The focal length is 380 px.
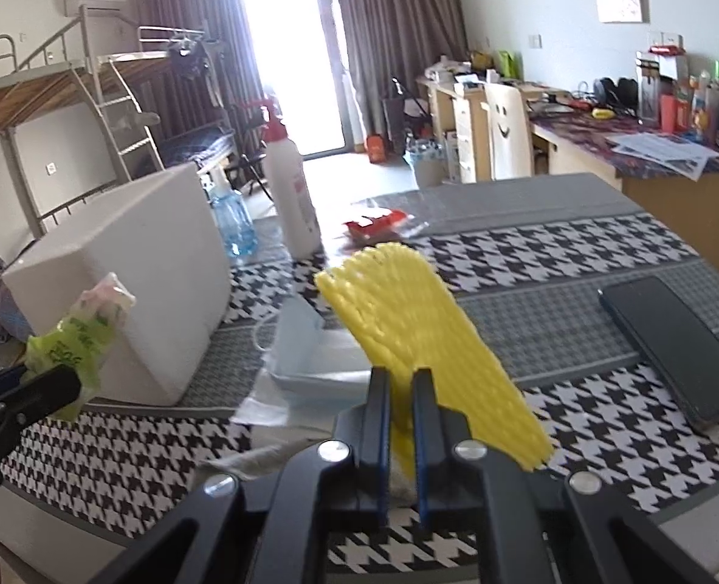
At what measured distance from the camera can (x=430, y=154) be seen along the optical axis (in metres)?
2.52

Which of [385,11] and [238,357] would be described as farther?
[385,11]

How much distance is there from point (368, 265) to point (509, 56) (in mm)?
2661

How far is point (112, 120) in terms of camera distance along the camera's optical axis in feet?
5.35

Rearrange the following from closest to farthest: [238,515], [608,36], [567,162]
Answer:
[238,515]
[567,162]
[608,36]

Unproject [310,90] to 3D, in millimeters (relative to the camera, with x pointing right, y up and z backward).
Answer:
(-563, 2123, -3523)

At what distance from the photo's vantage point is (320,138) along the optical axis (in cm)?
382.4

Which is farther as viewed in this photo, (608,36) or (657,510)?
(608,36)

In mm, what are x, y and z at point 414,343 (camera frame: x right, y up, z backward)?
(18, -17, -123)

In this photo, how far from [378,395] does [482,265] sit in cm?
31.0

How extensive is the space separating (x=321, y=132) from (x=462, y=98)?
8.052 feet

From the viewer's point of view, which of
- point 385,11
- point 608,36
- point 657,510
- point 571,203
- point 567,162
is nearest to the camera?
point 657,510

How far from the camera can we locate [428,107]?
2.90 m

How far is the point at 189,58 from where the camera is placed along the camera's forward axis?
7.734 feet

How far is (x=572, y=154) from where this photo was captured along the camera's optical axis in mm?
740

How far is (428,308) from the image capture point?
130mm

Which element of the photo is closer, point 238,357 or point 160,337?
point 160,337

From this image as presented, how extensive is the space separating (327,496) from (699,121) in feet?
3.90

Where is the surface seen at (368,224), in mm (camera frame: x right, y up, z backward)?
(11, 85, -464)

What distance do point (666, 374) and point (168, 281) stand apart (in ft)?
1.32

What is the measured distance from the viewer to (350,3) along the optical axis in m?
2.86

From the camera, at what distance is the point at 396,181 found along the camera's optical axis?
2.88 metres

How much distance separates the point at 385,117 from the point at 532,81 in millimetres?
1838
